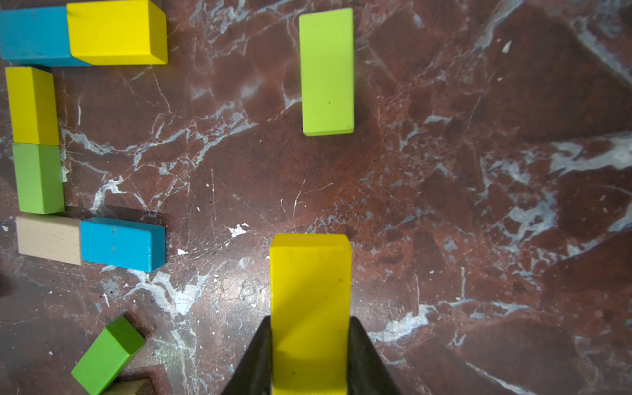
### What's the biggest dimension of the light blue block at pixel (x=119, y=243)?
Probably 6 centimetres.

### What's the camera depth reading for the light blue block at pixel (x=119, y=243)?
About 16 centimetres from the camera.

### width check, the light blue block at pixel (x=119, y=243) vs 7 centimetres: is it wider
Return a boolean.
false

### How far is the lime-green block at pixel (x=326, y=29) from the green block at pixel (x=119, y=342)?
26 centimetres

